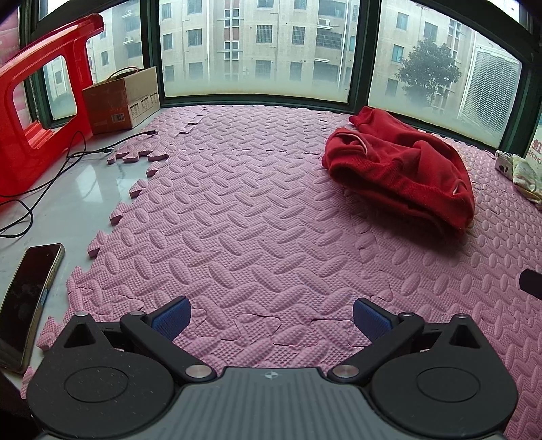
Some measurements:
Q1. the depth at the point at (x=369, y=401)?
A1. Approx. 0.048 meters.

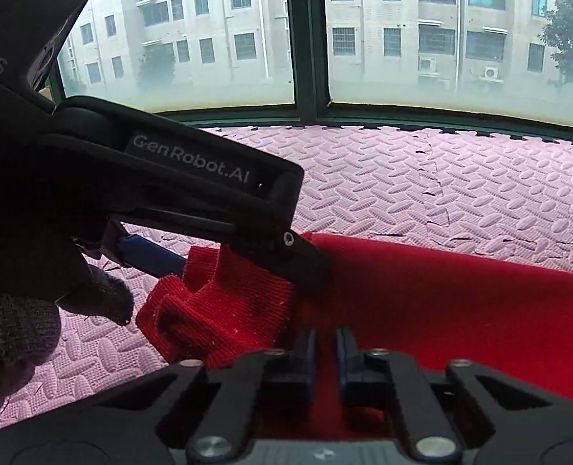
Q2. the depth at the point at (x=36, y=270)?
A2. Approx. 0.115 meters.

